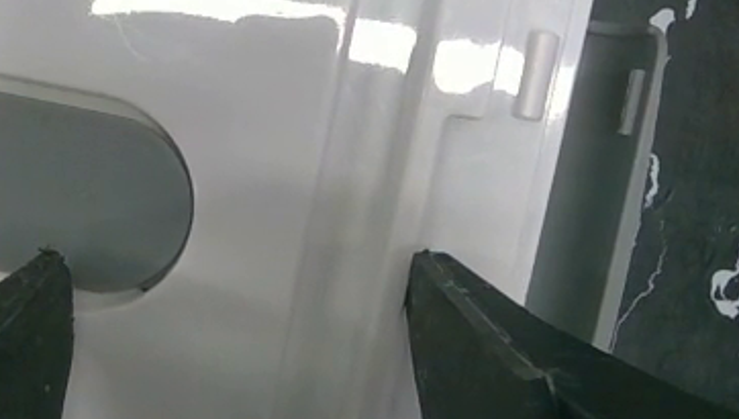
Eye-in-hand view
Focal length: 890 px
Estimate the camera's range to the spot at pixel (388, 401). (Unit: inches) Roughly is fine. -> 6 inches
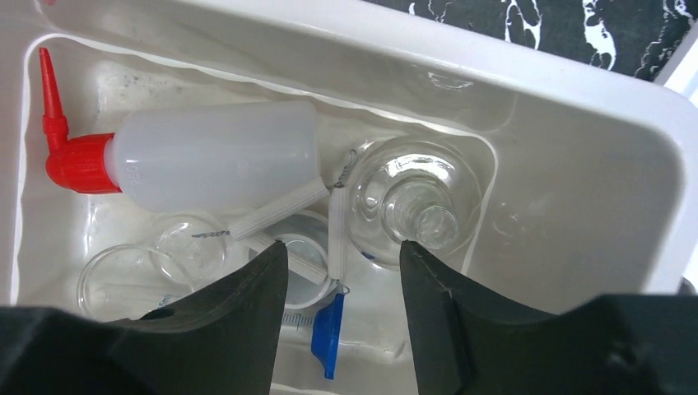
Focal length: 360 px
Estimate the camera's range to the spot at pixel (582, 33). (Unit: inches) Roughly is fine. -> 9 inches
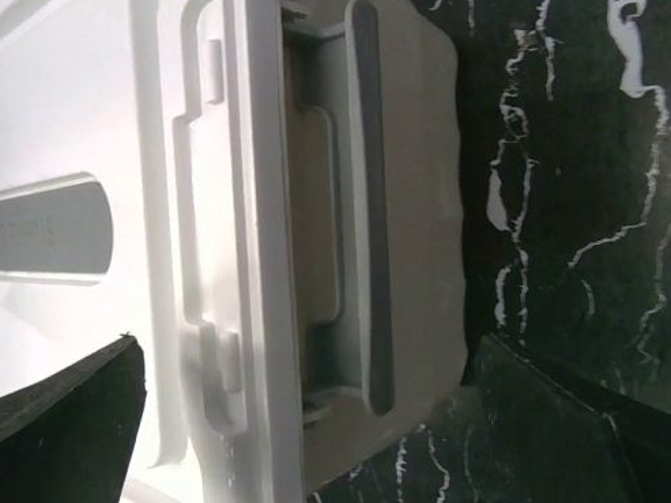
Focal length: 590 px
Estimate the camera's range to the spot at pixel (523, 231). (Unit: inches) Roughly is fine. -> 10 inches
